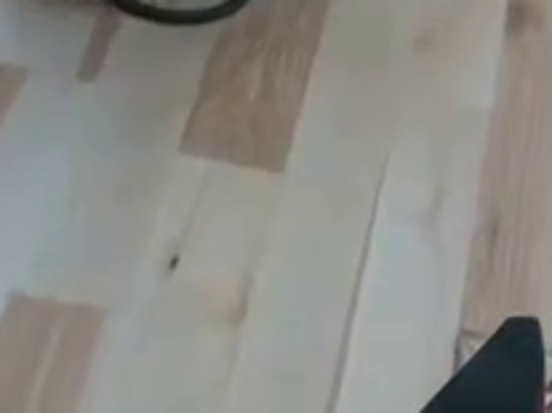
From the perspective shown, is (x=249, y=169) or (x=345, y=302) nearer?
(x=345, y=302)

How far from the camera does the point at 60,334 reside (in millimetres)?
365

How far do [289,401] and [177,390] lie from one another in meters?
0.04

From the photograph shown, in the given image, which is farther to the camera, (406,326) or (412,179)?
(412,179)

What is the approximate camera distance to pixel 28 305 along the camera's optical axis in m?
0.37

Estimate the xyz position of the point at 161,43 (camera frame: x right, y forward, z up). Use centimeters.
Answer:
(-4.9, 42.3, 7.5)

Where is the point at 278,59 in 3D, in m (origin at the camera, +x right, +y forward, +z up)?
(0.003, 0.418, 0.068)

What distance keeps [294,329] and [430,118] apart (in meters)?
0.12

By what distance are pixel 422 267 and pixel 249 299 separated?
0.07 m

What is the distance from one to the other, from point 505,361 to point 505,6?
37.5 centimetres

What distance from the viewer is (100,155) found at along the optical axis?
398 mm

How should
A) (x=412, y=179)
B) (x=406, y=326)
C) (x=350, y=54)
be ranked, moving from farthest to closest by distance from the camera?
(x=350, y=54) → (x=412, y=179) → (x=406, y=326)

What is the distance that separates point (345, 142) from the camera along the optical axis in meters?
0.40

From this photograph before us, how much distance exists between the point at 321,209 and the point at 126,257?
0.08 meters

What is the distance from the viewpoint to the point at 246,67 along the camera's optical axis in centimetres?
41.7

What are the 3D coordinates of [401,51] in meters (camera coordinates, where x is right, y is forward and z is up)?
(0.061, 0.420, 0.075)

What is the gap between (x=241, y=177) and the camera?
15.45 inches

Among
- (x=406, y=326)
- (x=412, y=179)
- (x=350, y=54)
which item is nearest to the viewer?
(x=406, y=326)

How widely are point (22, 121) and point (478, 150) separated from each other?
0.20m

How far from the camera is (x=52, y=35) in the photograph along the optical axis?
424mm

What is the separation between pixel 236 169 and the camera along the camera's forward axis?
0.39 metres

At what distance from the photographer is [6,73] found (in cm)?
41.6

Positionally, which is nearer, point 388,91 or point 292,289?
point 292,289
